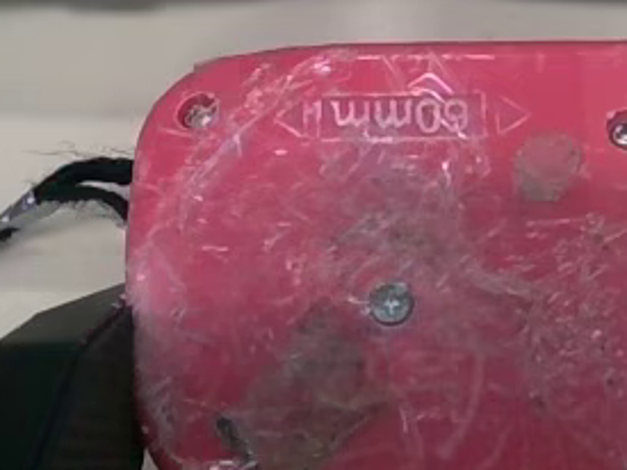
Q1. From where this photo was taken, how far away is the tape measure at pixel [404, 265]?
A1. 9.0 cm

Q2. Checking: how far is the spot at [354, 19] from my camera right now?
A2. 11.7 cm

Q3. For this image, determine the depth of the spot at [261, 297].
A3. 9.0 cm

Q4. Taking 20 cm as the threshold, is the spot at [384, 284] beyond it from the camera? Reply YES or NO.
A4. NO

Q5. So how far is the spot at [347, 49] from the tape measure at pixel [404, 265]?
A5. 2.4 cm

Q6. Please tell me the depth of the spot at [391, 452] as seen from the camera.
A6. 8.6 cm

